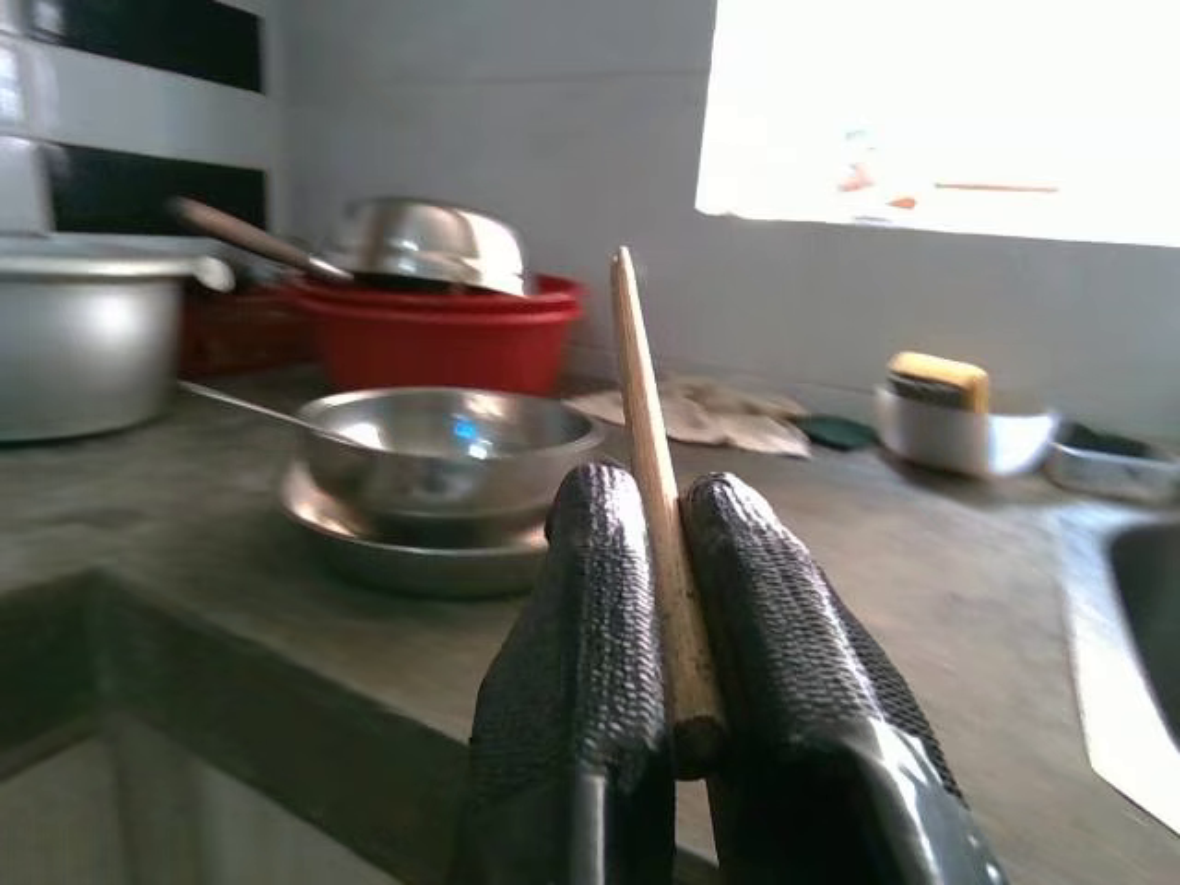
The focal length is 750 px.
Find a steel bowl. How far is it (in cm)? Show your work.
Pixel: (388, 235)
Edge pixels: (333, 230), (521, 254)
Size in the image = √((521 - 333)² + (254 - 230)²) = 190 px
Actual size ≈ 16.8 cm
Distance from the camera = focal length · actual size / size in the image = 750 · 16.8 / 190 = 66.3 cm
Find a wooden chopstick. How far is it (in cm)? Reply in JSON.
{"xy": [694, 699], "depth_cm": 6.6}
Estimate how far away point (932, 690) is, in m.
0.298
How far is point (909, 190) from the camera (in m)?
0.864
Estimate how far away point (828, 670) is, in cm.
6.1
